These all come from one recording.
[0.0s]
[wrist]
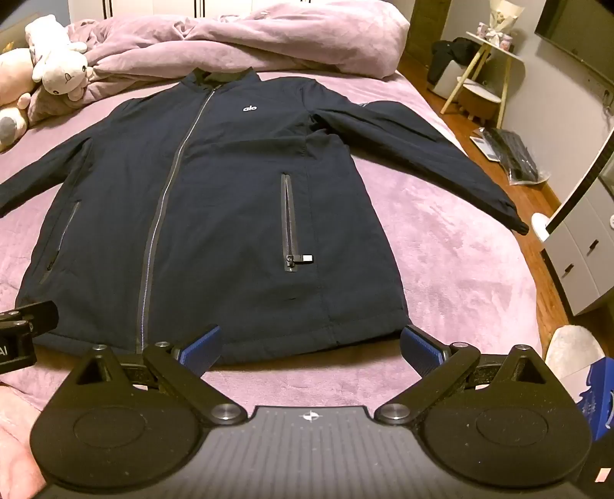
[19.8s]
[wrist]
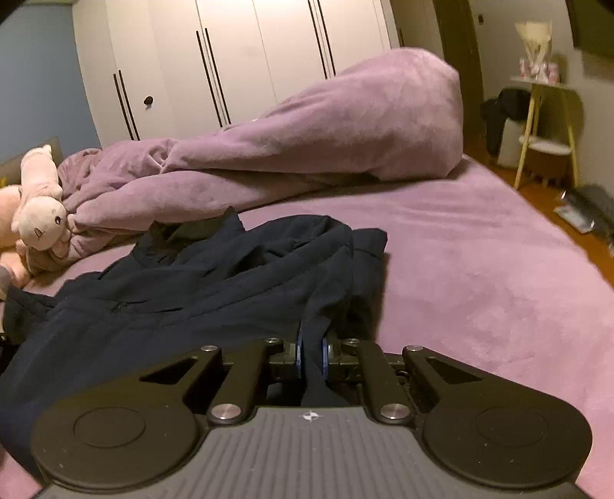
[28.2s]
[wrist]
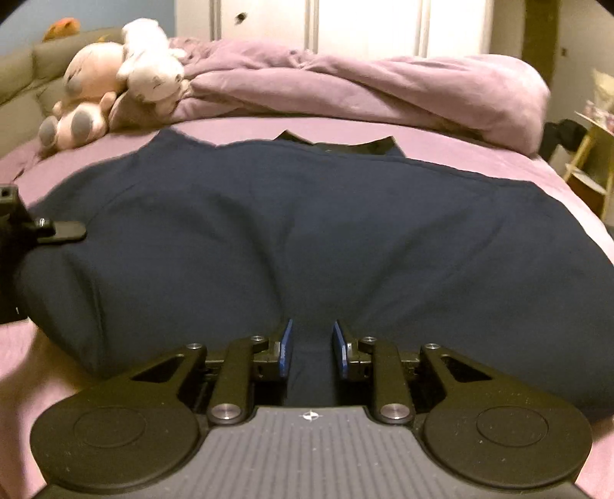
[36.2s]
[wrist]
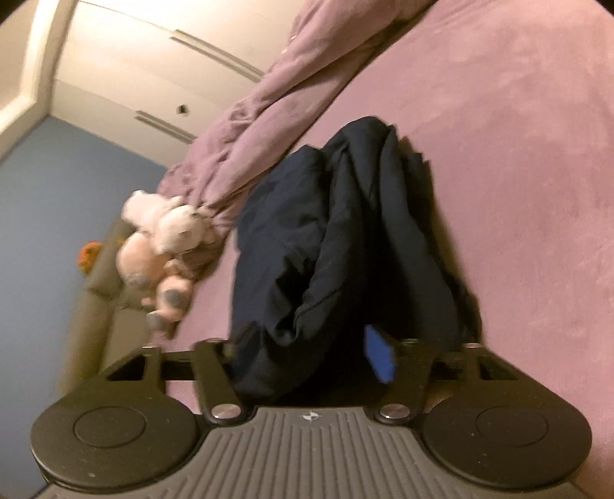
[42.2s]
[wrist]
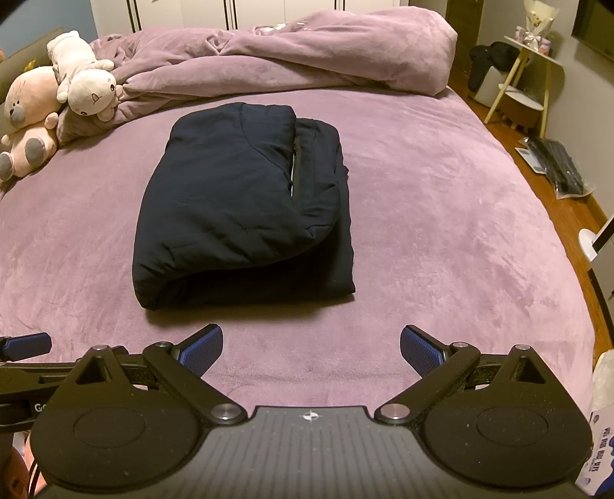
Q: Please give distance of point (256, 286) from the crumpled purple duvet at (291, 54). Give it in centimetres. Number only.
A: 66.9
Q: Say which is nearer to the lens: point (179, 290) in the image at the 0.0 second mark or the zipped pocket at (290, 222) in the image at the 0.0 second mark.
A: point (179, 290) in the image at the 0.0 second mark
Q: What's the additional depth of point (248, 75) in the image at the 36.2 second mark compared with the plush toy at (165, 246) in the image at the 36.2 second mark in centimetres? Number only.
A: 98.0
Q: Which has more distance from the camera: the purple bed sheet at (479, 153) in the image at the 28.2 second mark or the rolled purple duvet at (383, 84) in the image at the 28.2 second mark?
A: rolled purple duvet
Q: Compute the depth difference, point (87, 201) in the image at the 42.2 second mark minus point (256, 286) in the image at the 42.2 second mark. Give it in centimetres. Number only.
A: 17.8
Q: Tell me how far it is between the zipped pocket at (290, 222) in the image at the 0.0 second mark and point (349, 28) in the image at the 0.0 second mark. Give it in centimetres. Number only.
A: 67.2
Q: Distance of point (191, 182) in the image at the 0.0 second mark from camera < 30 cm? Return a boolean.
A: False
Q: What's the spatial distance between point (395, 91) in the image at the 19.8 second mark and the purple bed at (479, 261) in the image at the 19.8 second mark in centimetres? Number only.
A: 32.9
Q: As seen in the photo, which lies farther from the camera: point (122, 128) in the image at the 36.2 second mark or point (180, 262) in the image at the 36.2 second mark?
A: point (122, 128) in the image at the 36.2 second mark
